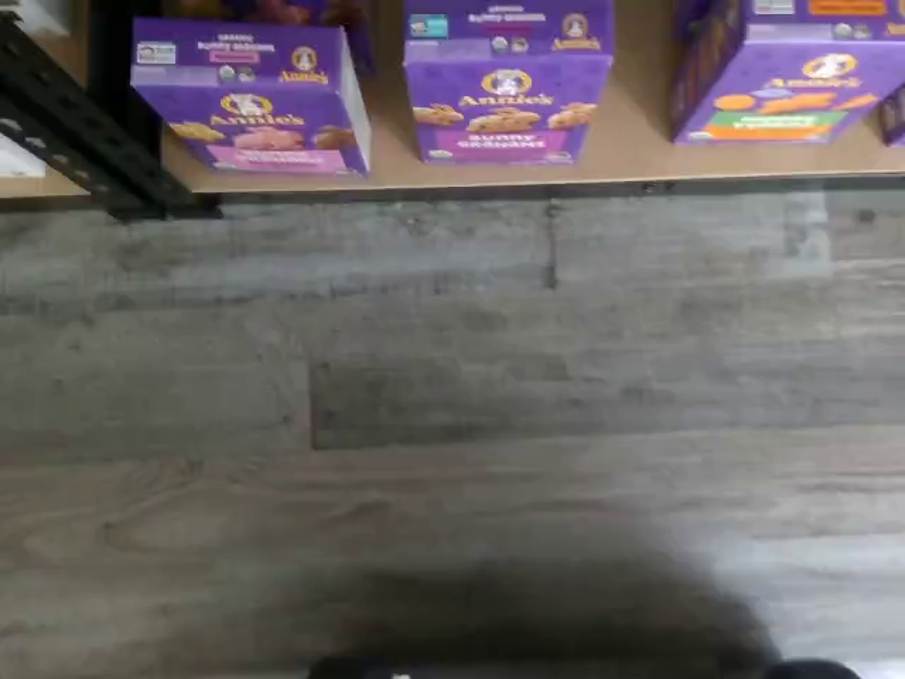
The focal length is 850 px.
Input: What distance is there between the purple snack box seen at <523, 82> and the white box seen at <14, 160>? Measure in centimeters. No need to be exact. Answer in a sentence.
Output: The 3D distance between the purple snack box seen at <523, 82> and the white box seen at <14, 160> comes to 44 cm.
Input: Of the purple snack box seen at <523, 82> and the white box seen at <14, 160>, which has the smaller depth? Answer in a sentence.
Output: Comparing the purple snack box seen at <523, 82> and the white box seen at <14, 160>, the smaller distance from the camera belongs to the purple snack box.
